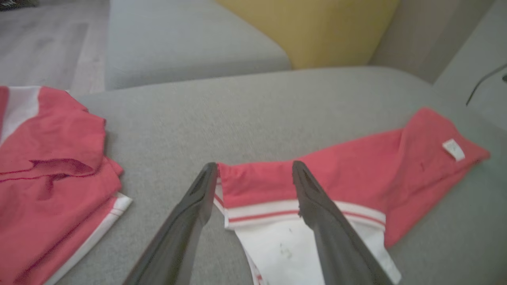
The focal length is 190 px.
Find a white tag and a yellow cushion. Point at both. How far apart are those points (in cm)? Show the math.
White tag: pixel (451, 147), depth ≈ 28.9 cm
Yellow cushion: pixel (326, 32), depth ≈ 58.9 cm
Gap in the image plane ≈ 37.2 cm
Depth gap = 58.9 - 28.9 = 30.0 cm
Straight-line distance = √(gap in the image plane² + depth gap²) = √(37.2² + 30.0²) = 47.8 cm
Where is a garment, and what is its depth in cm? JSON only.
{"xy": [64, 204], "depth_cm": 17.1}
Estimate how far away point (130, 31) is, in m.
0.579
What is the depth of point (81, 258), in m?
0.154
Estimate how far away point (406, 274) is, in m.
0.186
